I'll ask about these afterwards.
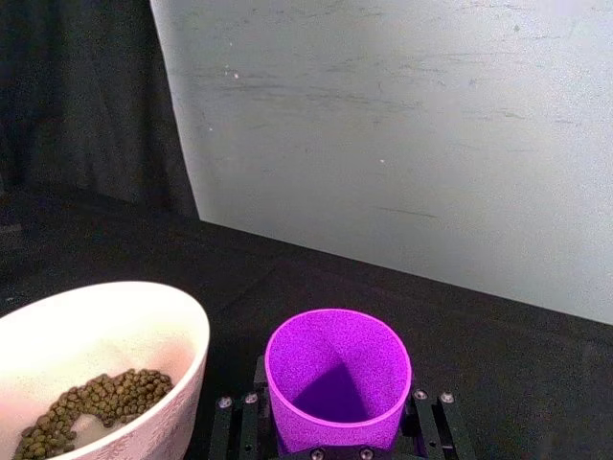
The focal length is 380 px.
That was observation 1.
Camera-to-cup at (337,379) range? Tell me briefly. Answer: Around 163 mm.
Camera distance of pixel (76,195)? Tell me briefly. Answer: Looks like 660 mm.
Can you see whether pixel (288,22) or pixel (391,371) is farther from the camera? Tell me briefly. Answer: Pixel (288,22) sits farther back.
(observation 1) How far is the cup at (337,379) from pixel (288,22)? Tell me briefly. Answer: 679 mm
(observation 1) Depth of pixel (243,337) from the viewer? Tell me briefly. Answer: Roughly 320 mm.
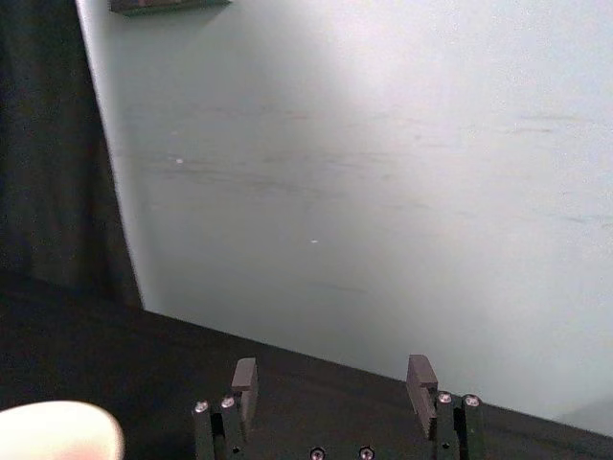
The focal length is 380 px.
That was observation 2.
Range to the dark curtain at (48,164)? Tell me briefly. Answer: Depth: 803 mm.
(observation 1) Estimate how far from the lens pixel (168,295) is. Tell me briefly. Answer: It's about 249 mm away.
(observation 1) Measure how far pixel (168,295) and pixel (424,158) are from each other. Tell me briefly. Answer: roughly 525 mm
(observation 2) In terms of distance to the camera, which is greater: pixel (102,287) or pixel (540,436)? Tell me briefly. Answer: Pixel (102,287) lies farther out.
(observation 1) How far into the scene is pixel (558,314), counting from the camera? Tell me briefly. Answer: The depth is 336 mm.
